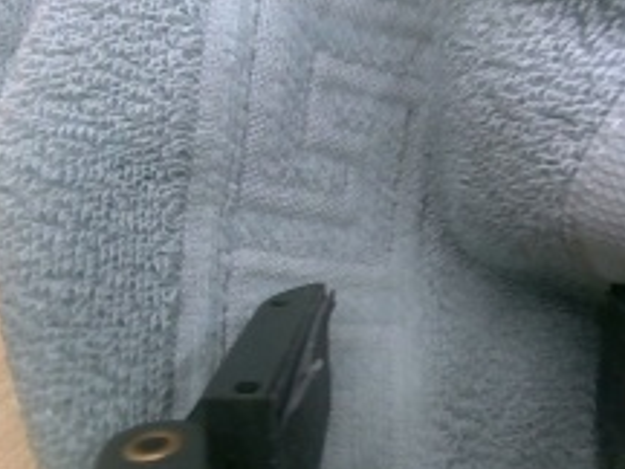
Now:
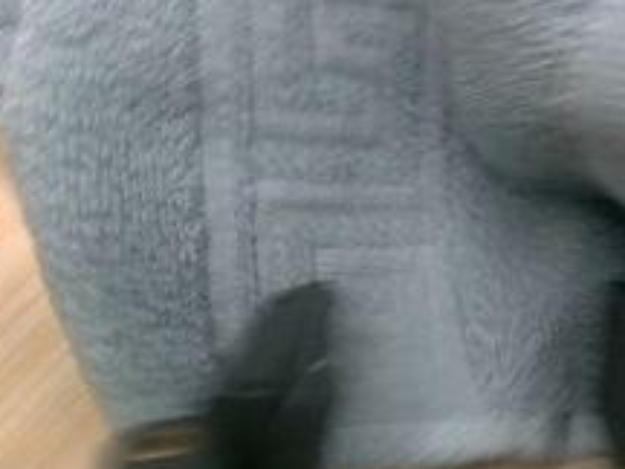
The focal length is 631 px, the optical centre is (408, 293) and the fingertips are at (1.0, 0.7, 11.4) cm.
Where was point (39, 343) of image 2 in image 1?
out of view
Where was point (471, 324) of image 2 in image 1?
[435, 408]
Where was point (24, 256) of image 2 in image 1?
out of view
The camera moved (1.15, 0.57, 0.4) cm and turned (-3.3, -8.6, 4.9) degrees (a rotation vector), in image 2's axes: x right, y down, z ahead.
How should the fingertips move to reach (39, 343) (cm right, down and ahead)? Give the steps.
Same point in image 1: out of view, so can't triangulate
Depth by eye ≈ 12.0 cm
Right of the camera = (x - centre x) * depth / focal length = (39 - 408) * 12.0 / 631 = -7.0 cm
Down from the camera = (y - centre y) * depth / focal length = (343 - 293) * 12.0 / 631 = 1.0 cm
From the fingertips = (right, down, depth) - fingertips = (-7.0, 1.0, 12.0) - (1.0, 0.7, 11.4) = (-8.0, 0.3, 0.6) cm
Between the fingers? no
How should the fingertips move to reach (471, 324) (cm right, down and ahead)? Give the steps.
Same point in image 1: (435, 408)
Lens distortion: small
Corrected for the turn = (435, 408) rotated by (3.3, 8.6, -4.9) degrees = (539, 366)
Parallax in x = 539 - 471 = 68 px
Pixels from centre = 539 - 408 = 131 px
Depth = (focal length * move right - pixels from centre * move ahead) / parallax = (631 * 1.15 - 131 * 0.4) / 68 = (725.65 - 52.4) / 68 = 673.25 / 68 = 9.9 cm
Right of the camera = (x - centre x) * depth / focal length = (471 - 408) * 9.9 / 631 = 1.0 cm
Down from the camera = (y - centre y) * depth / focal length = (324 - 293) * 9.9 / 631 = 0.5 cm
From the fingertips = (right, down, depth) - fingertips = (1.0, 0.5, 9.9) - (1.0, 0.7, 11.4) = (0.0, -0.2, -1.5) cm
Between the fingers? yes
